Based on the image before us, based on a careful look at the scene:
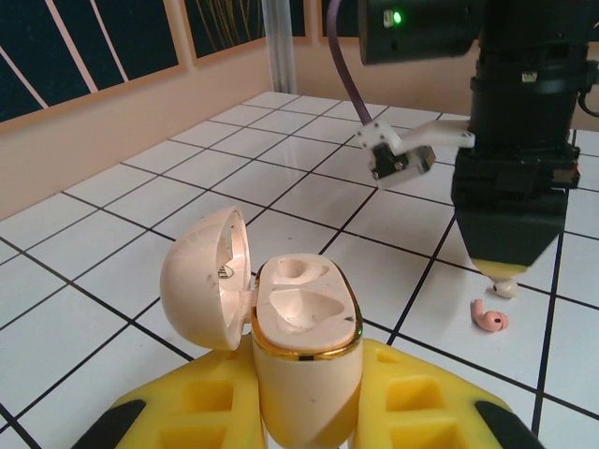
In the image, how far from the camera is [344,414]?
0.069 m

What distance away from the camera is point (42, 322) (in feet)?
1.077

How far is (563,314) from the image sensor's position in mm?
290

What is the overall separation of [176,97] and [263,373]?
0.671 metres

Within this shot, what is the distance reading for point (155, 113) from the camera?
627 mm

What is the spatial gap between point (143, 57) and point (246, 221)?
35.4 cm

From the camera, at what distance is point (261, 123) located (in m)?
0.684

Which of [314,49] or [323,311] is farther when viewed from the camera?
[314,49]

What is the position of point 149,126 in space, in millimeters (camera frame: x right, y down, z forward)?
(-251, -169, 623)

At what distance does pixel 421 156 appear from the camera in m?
0.263

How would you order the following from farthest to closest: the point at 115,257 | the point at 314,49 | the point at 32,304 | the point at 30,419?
the point at 314,49, the point at 115,257, the point at 32,304, the point at 30,419

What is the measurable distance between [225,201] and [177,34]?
34.9 centimetres

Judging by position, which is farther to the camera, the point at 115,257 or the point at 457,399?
the point at 115,257

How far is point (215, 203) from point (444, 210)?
0.902 ft

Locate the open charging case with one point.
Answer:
(304, 327)

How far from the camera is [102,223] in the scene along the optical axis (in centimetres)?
45.4

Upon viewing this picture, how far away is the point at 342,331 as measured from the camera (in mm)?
67

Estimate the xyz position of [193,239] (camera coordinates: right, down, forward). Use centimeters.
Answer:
(-2.1, 0.3, 7.4)
